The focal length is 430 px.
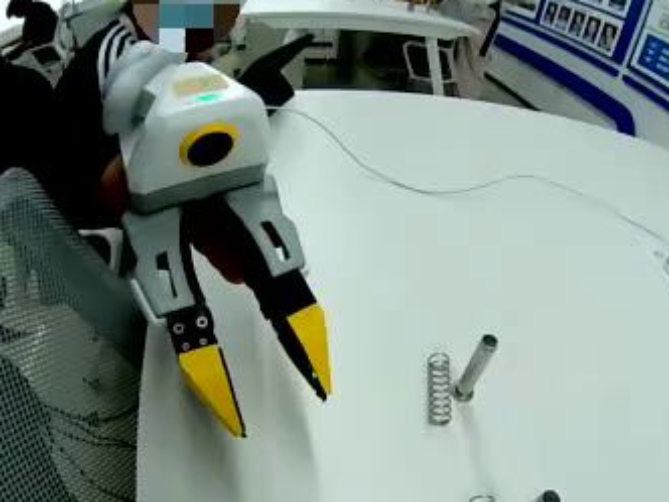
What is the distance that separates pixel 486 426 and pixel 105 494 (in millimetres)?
262

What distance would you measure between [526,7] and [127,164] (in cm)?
413.7

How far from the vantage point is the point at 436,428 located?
10.03 inches

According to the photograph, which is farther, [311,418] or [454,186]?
[454,186]

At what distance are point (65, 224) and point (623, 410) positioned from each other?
1.478 feet

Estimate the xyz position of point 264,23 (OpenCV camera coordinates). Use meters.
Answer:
(-0.348, -1.108, 1.811)

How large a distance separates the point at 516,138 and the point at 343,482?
646 mm

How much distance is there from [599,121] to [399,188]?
9.352 ft

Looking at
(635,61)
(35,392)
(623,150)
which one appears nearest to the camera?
(35,392)

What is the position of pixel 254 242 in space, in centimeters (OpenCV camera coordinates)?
(-4.3, -0.5, 23.1)

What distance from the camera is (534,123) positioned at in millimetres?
765

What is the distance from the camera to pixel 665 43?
1789mm

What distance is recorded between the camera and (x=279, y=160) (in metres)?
0.528

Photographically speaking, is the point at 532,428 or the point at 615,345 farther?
the point at 615,345

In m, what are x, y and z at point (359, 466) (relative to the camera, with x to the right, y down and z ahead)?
(0.014, 0.129, 0.232)

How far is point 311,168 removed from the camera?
514 mm

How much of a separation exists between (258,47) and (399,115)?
2.622 meters

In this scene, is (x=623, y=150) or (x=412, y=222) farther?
(x=623, y=150)

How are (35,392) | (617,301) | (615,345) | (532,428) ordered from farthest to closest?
1. (617,301)
2. (615,345)
3. (532,428)
4. (35,392)

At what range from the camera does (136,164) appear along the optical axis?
7.31 inches

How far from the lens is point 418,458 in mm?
237

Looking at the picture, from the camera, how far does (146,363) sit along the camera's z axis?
283 millimetres

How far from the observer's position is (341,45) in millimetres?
3547
